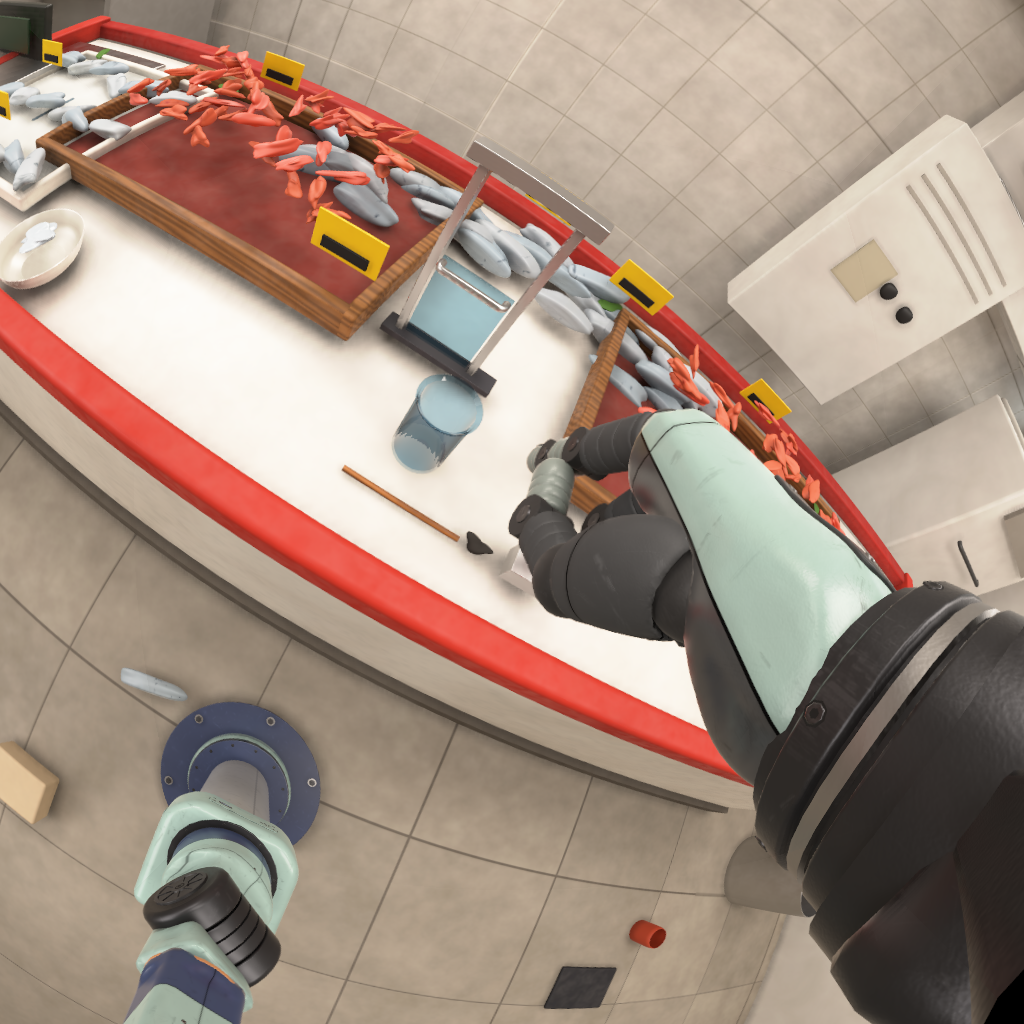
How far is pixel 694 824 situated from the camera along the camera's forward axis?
176.9cm

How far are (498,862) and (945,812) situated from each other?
1.768 metres

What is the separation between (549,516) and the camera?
156mm

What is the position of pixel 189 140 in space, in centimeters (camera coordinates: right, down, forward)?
(-70.2, -80.9, 65.6)

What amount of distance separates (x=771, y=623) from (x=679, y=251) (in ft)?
7.686

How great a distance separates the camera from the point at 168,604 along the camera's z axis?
1159 millimetres

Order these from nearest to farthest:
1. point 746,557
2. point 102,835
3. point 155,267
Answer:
1. point 746,557
2. point 155,267
3. point 102,835

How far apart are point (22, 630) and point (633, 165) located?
2.825 metres

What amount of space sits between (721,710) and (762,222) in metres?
2.287

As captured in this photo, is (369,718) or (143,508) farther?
(369,718)

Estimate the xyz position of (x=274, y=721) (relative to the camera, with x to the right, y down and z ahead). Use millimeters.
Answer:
(-677, 597, 1169)

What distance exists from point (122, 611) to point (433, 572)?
1.129 metres

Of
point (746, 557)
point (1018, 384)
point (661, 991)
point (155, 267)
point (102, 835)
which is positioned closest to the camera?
point (746, 557)

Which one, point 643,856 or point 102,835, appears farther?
point 643,856

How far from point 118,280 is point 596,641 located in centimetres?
103.3

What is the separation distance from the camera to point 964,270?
1085mm

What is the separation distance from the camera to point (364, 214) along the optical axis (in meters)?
0.784

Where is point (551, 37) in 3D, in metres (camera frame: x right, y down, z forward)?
(0.159, -1.911, 1.262)

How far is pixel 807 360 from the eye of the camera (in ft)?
5.803

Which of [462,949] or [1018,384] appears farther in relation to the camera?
[1018,384]

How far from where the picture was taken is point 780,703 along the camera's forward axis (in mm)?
62

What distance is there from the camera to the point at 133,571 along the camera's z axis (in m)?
1.129

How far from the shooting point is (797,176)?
4.578 feet
